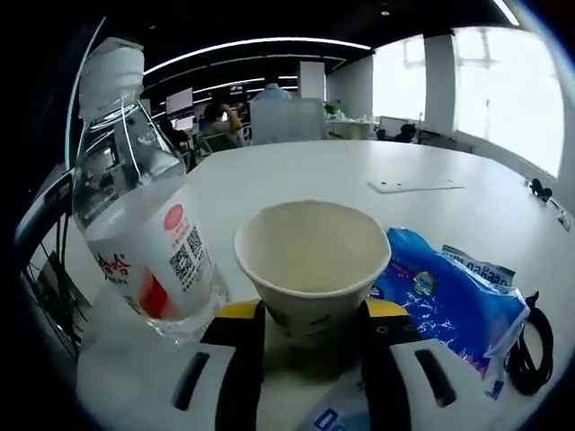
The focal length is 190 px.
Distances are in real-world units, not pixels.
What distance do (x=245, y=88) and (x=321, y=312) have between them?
11.324 ft

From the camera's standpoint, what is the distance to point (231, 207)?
28.6 cm

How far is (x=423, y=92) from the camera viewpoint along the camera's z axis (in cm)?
216.9

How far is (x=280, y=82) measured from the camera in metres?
4.781

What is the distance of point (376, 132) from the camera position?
7.361ft

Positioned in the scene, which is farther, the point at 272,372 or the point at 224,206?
the point at 224,206

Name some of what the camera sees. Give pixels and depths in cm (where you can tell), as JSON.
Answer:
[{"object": "blue plastic packet", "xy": [449, 296]}, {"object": "paper cup", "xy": [313, 256], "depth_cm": 11.4}, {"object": "clear water bottle", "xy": [144, 206]}]

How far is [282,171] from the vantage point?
42.5 centimetres

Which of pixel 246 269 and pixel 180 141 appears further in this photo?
pixel 180 141

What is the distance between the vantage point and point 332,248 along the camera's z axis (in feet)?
0.360

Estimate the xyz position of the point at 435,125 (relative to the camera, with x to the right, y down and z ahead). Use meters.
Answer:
(2.023, -1.478, 2.152)

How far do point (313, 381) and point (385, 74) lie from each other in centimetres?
458.1

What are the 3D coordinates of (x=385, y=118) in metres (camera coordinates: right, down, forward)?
(1.227, -1.549, 2.381)

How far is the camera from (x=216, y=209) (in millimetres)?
284

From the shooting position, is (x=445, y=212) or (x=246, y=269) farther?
(x=445, y=212)

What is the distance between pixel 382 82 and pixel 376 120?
1430 mm

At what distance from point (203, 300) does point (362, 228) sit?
3.48 inches

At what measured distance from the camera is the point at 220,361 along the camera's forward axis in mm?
52
